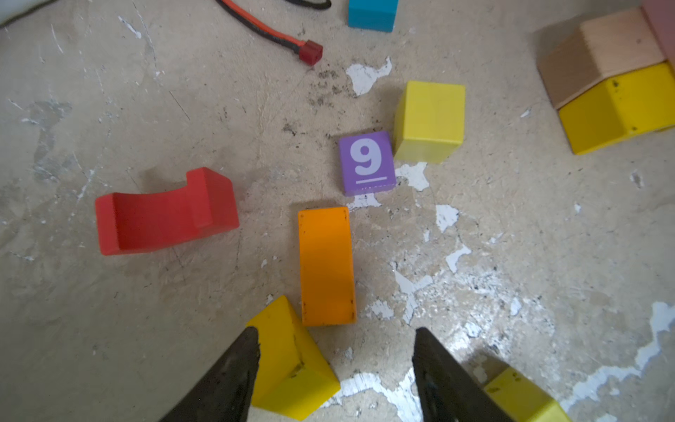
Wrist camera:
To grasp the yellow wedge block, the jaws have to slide left.
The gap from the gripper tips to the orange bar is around 4.0 cm.
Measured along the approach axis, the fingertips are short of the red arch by 6.1 cm.
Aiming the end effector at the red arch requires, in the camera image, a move up.
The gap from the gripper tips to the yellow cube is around 10.6 cm.
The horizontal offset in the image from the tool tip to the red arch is 9.8 cm to the left.
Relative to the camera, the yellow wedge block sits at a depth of 11.1 cm.
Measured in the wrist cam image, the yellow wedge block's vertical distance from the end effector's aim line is 2.1 cm down.
